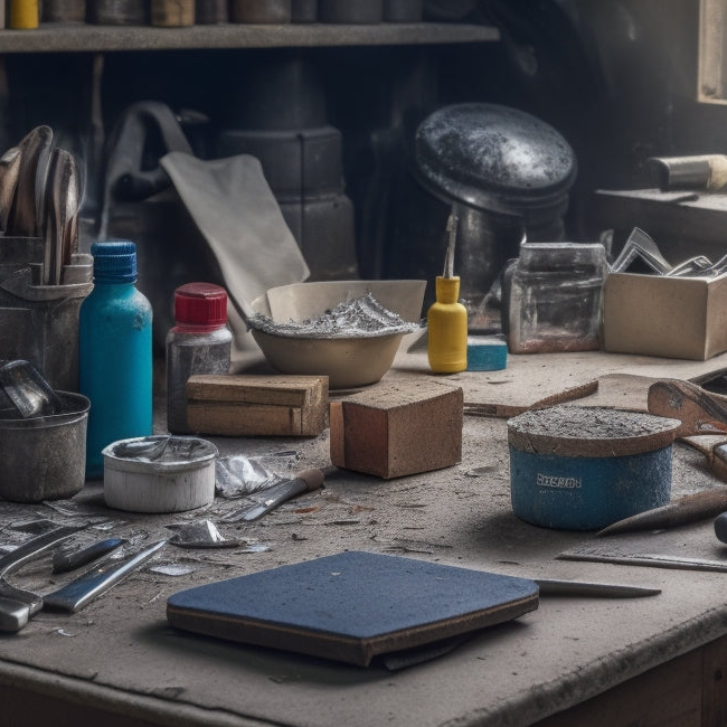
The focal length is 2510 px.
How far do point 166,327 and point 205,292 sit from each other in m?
1.10

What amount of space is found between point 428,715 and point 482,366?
2.46 meters

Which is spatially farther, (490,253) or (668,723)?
(490,253)

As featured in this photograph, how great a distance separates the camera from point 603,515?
309 centimetres

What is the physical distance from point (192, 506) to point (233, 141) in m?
3.02

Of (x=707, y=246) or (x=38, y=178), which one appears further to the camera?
(x=707, y=246)

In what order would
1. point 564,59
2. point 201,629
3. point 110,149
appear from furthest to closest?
point 564,59 → point 110,149 → point 201,629

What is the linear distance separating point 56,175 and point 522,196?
2.70 meters

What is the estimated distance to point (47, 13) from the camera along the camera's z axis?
17.4 feet

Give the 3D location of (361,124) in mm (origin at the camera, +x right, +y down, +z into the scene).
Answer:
(-5, -664, 6971)

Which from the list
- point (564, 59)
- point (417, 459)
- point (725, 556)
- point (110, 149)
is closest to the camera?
point (725, 556)

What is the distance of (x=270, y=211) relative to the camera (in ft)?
18.1

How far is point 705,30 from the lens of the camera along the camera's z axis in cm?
668

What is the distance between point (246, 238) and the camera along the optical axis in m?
5.29

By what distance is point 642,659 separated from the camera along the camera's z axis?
2.42m

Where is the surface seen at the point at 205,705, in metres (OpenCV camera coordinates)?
(-0.14, 0.30, 2.17)

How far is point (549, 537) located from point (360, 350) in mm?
1089

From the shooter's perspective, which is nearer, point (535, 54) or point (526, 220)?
point (526, 220)

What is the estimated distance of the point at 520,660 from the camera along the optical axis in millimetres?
2345

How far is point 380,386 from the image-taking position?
3.63 m

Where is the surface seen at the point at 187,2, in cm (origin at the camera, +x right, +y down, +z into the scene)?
(-39, -79, 549)

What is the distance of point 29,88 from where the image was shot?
562 cm

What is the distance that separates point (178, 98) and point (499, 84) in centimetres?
132
